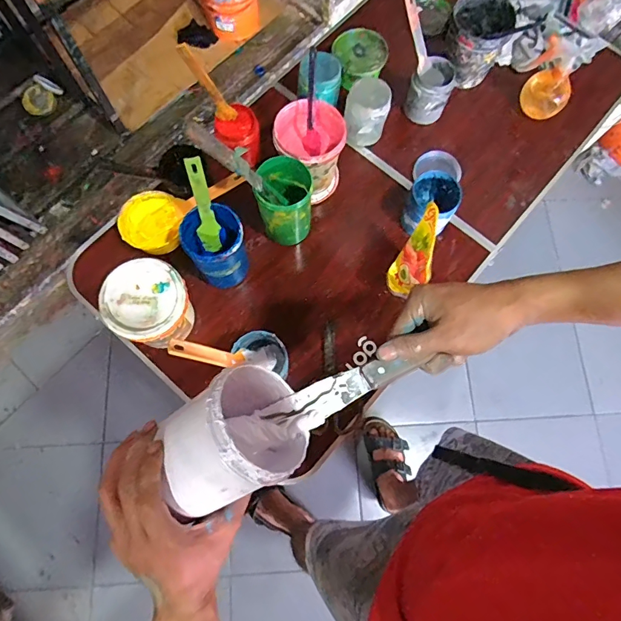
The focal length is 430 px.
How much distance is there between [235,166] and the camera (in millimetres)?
635

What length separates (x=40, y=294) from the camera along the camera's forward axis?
1.46 meters

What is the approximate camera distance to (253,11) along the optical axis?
62.89 inches

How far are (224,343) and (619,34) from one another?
157.4 centimetres

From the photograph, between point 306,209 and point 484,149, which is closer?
point 306,209

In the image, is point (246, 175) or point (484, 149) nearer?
point (246, 175)

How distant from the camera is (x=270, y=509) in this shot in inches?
50.17

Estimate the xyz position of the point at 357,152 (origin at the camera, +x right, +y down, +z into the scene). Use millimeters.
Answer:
(97, -327, 885)

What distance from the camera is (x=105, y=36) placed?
1787mm

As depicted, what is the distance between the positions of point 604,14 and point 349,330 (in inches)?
51.17

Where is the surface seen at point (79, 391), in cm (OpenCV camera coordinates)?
(-81.5, 28.7, 150.9)

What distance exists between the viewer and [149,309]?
0.66 metres

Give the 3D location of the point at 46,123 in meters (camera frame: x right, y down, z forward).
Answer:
(-1.005, -0.710, 1.626)

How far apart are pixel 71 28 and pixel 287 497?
2001mm

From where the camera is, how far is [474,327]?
36.9 centimetres

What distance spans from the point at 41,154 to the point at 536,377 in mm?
1964

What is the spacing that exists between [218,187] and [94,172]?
1.07 m

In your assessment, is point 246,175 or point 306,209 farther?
point 306,209

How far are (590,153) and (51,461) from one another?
2.20 metres

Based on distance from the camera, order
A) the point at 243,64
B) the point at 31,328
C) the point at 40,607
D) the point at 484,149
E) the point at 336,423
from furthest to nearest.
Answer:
the point at 243,64, the point at 31,328, the point at 40,607, the point at 484,149, the point at 336,423

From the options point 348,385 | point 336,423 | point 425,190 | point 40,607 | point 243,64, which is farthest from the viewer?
point 243,64

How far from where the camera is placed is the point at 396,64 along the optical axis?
1.01 metres

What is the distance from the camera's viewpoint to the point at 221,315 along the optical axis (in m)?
0.82
